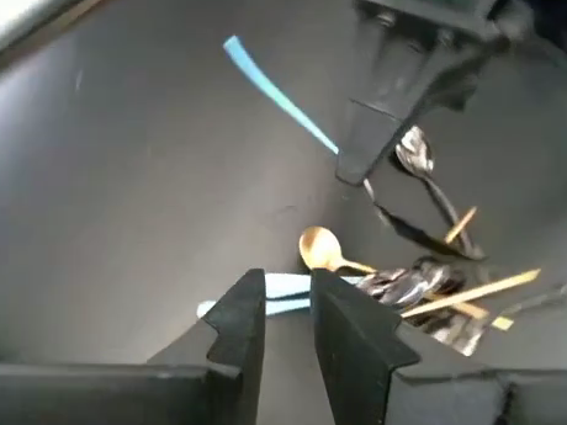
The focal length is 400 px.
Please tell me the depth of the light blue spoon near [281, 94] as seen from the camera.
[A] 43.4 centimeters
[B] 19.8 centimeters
A
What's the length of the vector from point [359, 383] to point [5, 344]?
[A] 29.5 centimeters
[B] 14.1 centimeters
A
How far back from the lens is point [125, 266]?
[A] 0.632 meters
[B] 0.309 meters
B
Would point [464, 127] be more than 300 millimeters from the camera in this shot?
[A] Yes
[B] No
A
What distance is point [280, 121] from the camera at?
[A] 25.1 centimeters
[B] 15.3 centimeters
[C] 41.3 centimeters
C
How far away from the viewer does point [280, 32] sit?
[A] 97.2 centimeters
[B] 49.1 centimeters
B
